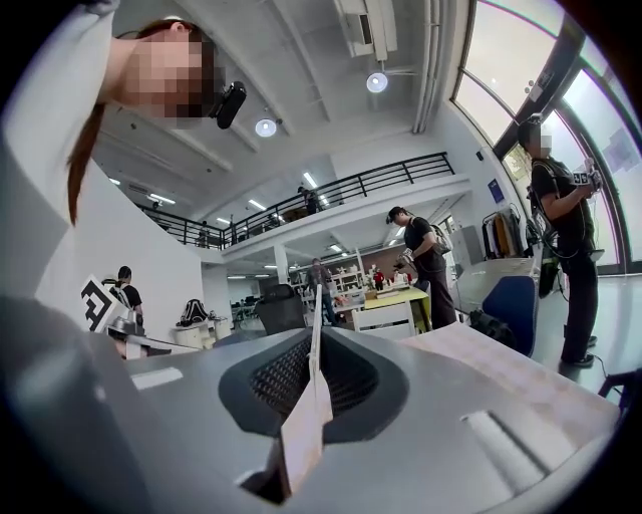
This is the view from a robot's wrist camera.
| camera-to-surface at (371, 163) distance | 3.86 m. |
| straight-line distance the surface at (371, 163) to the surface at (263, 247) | 4.00 m. |
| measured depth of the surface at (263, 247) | 4.29 m. |
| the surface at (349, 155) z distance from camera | 4.19 m. |
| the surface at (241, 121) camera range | 3.53 m. |
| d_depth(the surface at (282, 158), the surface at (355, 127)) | 0.69 m. |
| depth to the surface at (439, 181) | 2.90 m. |
